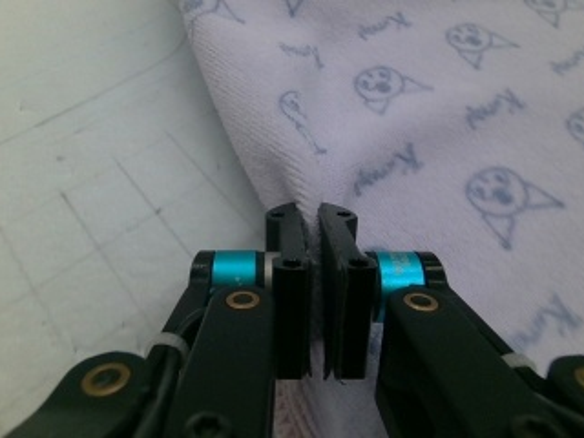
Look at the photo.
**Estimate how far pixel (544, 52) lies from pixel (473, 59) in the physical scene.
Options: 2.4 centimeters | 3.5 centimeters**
3.5 centimeters

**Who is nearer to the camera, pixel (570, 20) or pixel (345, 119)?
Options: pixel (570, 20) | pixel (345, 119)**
pixel (345, 119)

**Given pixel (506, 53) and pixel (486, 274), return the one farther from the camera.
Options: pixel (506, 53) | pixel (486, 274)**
pixel (506, 53)

